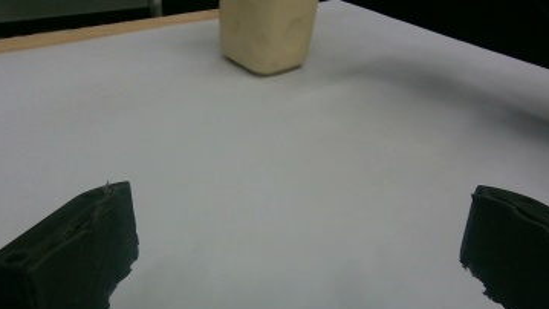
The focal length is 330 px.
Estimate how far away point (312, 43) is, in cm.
45.0
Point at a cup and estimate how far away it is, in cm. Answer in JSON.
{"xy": [268, 35], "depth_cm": 32.3}
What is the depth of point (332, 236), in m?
0.203
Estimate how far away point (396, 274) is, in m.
0.187
